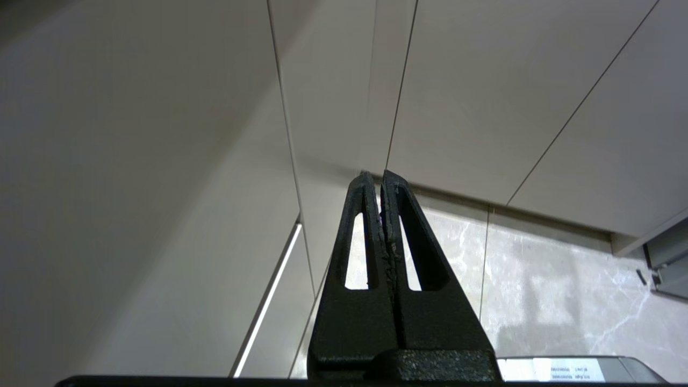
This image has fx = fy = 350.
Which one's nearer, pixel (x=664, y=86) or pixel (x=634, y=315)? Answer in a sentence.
Of pixel (x=664, y=86) and pixel (x=634, y=315), nearest the camera position is pixel (x=664, y=86).
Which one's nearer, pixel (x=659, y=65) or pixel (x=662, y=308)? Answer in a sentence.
Of pixel (x=659, y=65) and pixel (x=662, y=308), nearest the camera position is pixel (x=659, y=65).
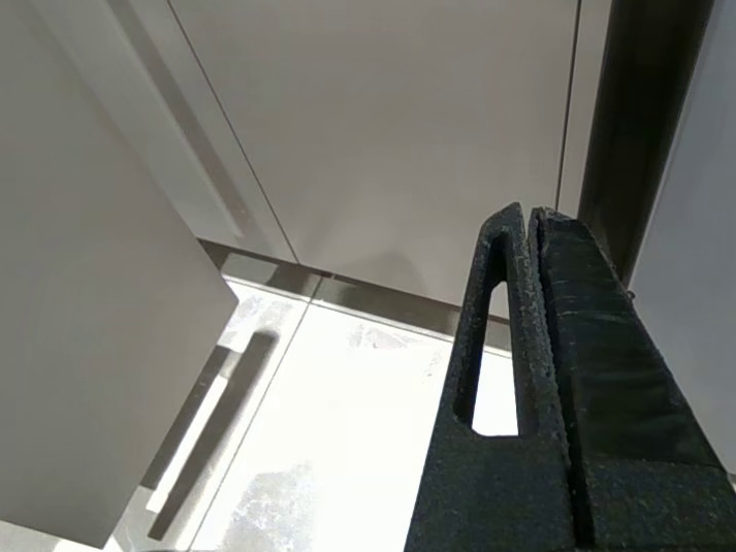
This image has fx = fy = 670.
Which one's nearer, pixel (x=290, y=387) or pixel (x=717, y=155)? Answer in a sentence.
Of pixel (x=290, y=387) and pixel (x=717, y=155), nearest the camera position is pixel (x=717, y=155).
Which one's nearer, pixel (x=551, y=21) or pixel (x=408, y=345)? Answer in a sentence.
Of pixel (x=551, y=21) and pixel (x=408, y=345), nearest the camera position is pixel (x=551, y=21).
